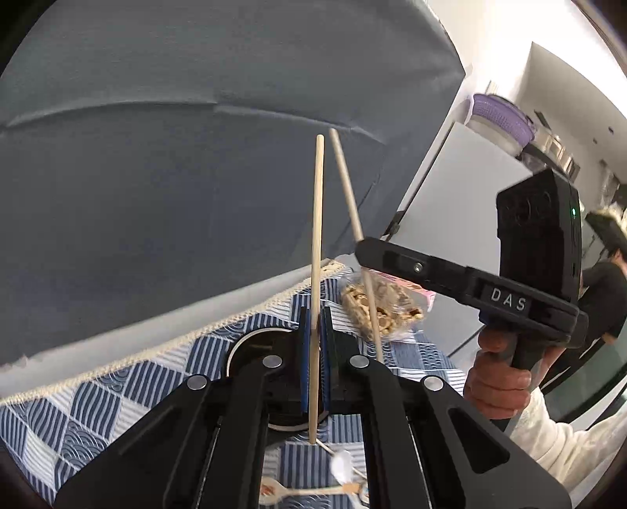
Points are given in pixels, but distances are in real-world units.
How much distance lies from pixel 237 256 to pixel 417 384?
1.076ft

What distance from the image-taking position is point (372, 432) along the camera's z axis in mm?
49

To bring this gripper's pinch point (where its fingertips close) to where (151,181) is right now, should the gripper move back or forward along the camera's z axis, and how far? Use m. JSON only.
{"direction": "forward", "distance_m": 0.056}

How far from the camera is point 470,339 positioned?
661 millimetres

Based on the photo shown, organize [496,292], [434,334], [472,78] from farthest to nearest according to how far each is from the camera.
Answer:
[434,334], [472,78], [496,292]

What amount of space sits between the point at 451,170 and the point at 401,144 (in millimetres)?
281

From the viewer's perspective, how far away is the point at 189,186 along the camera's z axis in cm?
22.2

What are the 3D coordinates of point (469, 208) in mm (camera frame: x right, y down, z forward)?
(465, -137, 599)

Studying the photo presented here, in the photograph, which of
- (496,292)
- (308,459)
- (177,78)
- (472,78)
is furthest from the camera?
(472,78)

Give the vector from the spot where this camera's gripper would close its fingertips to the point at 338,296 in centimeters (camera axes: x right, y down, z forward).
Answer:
(5.6, 5.5, 38.5)

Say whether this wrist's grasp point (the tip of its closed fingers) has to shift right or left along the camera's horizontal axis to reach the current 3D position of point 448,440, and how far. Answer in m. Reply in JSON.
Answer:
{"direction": "right", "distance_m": 0.035}

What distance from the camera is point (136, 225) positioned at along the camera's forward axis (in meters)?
0.203

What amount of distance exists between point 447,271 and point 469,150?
665mm

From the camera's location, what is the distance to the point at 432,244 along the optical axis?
0.710 m

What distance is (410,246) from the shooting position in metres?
0.763

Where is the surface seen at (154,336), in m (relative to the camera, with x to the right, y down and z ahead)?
(-0.242, 0.125, 0.295)

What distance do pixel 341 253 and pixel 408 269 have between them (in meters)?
0.480

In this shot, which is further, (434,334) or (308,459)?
(434,334)

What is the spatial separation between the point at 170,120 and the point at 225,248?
0.197m

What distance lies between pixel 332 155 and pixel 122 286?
34.4 cm

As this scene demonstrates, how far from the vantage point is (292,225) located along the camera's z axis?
0.397 m

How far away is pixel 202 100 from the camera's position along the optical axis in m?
0.168

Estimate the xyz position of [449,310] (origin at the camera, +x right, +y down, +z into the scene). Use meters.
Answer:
(0.460, 0.187, 0.705)

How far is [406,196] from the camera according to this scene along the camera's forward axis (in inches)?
26.94

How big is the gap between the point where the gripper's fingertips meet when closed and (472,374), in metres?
0.131

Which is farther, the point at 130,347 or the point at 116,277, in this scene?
the point at 130,347

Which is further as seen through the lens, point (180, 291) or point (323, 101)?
point (180, 291)
